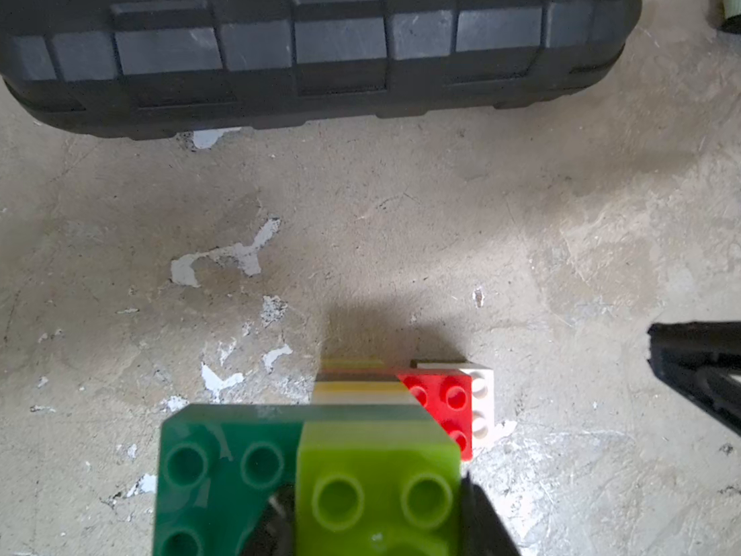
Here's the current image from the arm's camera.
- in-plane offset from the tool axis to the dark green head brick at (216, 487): left: 1.4 inches and up: 0.0 inches
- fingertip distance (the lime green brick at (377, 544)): 0.5 inches
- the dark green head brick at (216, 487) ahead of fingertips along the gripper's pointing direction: 0.2 inches
